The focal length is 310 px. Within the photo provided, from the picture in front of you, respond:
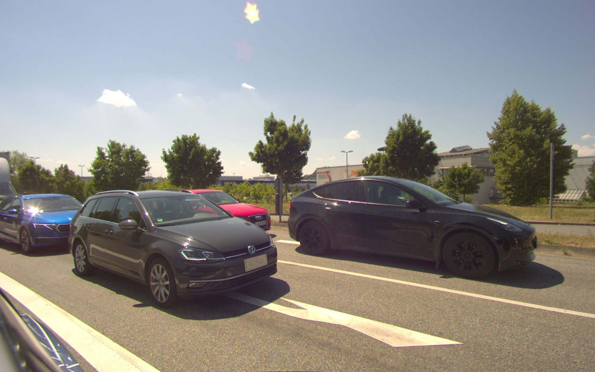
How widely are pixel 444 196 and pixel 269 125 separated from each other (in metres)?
23.3

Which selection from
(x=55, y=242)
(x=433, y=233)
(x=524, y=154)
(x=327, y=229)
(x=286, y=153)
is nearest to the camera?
(x=433, y=233)

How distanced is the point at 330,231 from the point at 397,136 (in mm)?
24121

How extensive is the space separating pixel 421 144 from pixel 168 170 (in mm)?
28580

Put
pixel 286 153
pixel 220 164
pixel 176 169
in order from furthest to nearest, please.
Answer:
pixel 220 164
pixel 176 169
pixel 286 153

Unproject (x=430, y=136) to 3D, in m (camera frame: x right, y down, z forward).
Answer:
(12.76, -4.33, 28.61)

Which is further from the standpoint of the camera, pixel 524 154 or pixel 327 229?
pixel 524 154

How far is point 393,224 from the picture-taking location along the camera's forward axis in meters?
5.43

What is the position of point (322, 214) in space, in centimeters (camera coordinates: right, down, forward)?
(60, 59, 641)

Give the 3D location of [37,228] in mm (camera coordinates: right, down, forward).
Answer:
(-6127, 1027, 7430)

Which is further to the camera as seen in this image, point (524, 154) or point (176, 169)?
point (176, 169)

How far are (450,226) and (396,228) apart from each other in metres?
0.89

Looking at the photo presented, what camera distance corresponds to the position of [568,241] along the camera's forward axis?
660cm

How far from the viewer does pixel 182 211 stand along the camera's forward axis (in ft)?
18.9

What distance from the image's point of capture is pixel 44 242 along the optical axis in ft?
24.2

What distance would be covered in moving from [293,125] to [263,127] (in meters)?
2.86

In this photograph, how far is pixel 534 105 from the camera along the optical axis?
22.4 metres

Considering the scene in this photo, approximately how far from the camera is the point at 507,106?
23014 mm

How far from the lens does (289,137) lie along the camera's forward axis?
2699cm

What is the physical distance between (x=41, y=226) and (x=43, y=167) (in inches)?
1774

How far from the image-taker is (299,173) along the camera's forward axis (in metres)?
38.8

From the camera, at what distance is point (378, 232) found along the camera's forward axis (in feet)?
18.6
